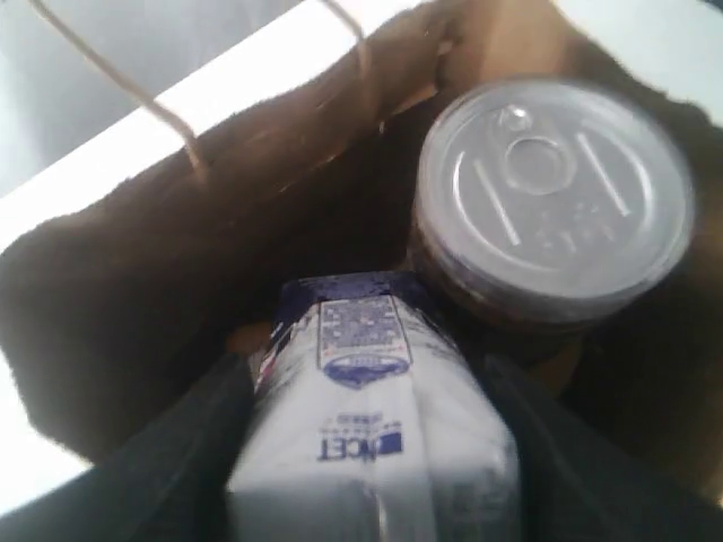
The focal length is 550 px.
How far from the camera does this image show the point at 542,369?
9.35 inches

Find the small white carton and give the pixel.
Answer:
(379, 457)

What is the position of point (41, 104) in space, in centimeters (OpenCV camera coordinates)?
(-29.3, -13.0, 51.8)

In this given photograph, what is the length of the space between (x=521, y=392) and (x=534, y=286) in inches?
2.03

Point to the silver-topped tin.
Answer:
(554, 192)

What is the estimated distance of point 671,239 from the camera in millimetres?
145

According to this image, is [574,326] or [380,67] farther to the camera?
[380,67]

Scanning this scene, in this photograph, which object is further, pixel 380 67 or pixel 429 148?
pixel 380 67

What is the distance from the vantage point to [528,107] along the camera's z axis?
0.165 meters

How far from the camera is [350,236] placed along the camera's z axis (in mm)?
290

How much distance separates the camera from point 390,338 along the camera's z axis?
10.6cm

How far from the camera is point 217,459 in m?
0.090

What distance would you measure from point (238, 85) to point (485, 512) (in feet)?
1.700

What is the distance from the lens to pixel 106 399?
16.1 centimetres

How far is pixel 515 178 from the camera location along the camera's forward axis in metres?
0.157

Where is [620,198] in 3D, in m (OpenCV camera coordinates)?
(0.071, -0.013, 0.152)

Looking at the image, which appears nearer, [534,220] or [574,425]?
[574,425]

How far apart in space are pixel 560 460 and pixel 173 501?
0.171 feet
